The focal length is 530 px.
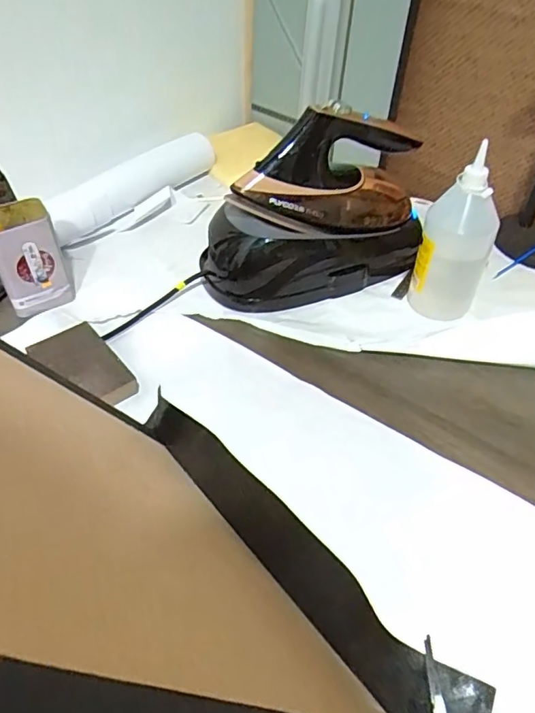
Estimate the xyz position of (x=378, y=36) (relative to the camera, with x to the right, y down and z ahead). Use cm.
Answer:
(16.1, -46.7, 76.7)

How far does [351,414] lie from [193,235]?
14.91 inches

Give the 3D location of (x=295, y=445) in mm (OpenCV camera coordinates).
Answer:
(27, 88, 521)

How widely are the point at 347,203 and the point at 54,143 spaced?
1.805 feet

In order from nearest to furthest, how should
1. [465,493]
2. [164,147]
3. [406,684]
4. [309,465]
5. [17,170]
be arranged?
1. [406,684]
2. [465,493]
3. [309,465]
4. [164,147]
5. [17,170]

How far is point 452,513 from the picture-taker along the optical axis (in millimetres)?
462

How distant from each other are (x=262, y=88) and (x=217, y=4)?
31.5cm

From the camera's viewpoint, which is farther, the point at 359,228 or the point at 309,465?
the point at 359,228

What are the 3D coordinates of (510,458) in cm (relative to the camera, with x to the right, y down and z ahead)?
(22.9, 9.6, 49.4)

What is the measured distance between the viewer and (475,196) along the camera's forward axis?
0.542 meters

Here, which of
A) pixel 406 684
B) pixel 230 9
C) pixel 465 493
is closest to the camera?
pixel 406 684

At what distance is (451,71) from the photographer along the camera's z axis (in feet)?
2.453

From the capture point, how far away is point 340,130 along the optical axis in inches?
23.31

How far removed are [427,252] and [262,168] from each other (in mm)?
206

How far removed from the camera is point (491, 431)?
20.22 inches

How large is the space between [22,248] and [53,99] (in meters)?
0.367

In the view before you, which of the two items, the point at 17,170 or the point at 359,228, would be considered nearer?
the point at 359,228

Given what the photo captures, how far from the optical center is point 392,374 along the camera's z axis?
56.1cm

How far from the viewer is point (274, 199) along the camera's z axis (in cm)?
58.4

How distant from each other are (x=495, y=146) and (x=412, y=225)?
0.214 metres

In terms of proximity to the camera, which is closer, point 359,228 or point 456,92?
point 359,228

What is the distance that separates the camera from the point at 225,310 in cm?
64.6

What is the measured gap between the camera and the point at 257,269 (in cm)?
63.3
